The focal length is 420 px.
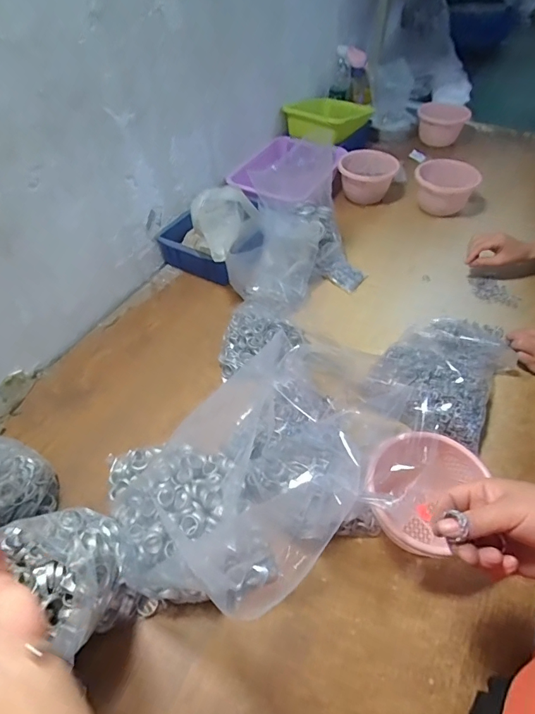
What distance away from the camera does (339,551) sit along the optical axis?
53.0 centimetres

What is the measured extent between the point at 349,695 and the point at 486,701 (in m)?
0.134

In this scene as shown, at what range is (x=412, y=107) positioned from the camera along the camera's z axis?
124.9cm

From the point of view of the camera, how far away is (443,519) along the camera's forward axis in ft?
1.112

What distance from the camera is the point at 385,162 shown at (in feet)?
3.335

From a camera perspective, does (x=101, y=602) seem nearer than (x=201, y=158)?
Yes

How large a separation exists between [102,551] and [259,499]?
19.6 cm

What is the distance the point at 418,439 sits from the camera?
54.0 cm

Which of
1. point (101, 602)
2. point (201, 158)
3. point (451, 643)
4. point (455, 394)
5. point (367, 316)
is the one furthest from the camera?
point (201, 158)

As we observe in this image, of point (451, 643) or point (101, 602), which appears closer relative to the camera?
point (101, 602)

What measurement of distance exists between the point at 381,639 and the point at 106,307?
714 mm

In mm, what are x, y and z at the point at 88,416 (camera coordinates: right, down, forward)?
(-292, 97, 681)

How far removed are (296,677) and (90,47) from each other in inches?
35.08

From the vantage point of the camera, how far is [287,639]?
1.557ft

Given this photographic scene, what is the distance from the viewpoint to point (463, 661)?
0.456 metres

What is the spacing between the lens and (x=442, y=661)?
457 millimetres

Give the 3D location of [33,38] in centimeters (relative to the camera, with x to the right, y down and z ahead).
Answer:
(-31.1, -42.2, 55.4)

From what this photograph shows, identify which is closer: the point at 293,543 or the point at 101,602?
the point at 101,602

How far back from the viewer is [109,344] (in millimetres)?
766

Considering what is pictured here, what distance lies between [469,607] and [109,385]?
0.609m

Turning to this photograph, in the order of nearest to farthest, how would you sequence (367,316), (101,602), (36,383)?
(101,602) → (36,383) → (367,316)

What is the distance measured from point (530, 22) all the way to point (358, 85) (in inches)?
18.65

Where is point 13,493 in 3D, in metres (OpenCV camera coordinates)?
(-0.297, 0.160, 0.489)
